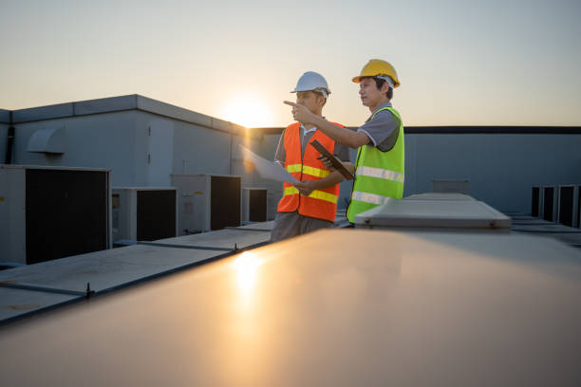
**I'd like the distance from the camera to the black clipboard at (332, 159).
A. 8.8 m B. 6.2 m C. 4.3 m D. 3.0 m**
D. 3.0 m

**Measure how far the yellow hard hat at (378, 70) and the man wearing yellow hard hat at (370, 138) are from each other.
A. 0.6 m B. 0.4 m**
A. 0.6 m

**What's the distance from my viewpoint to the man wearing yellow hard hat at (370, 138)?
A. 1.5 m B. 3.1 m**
B. 3.1 m

